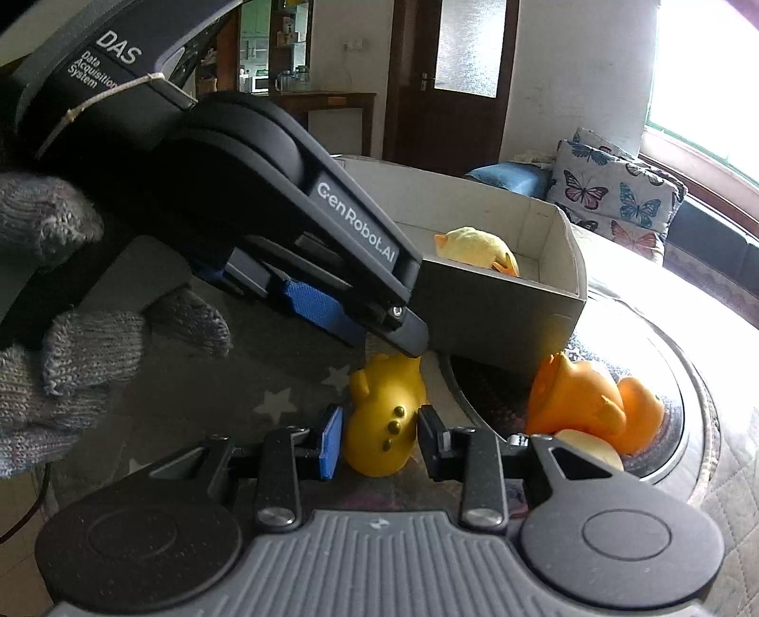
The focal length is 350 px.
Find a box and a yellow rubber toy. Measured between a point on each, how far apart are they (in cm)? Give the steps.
Box: at (498, 313), depth: about 20.5 cm
Yellow rubber toy: at (384, 418), depth: about 13.1 cm
Difference in the image plane: about 8.2 cm
Depth difference = 20.5 - 13.1 = 7.4 cm
Total distance = sqrt(difference in the image plane^2 + depth difference^2) = sqrt(8.2^2 + 7.4^2) = 11.0 cm
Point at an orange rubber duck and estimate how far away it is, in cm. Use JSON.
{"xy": [584, 404], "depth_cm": 16.5}
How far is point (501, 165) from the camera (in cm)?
130.5
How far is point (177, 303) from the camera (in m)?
0.102
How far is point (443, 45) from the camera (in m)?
1.840
